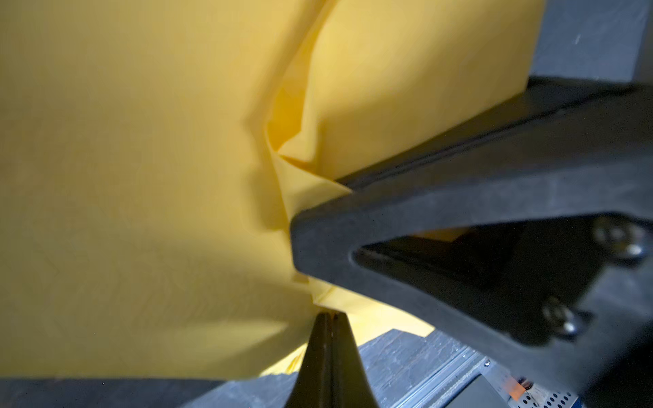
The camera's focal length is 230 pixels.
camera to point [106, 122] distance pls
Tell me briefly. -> In this image, the depth of point [106, 122] is roughly 42 millimeters.
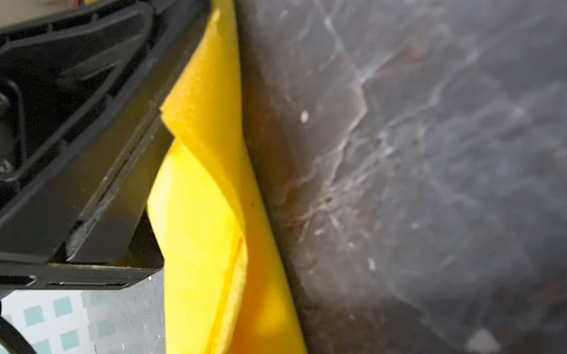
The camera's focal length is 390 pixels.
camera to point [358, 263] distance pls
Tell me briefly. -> In this image, the depth of point [358, 263] is roughly 75 millimeters.
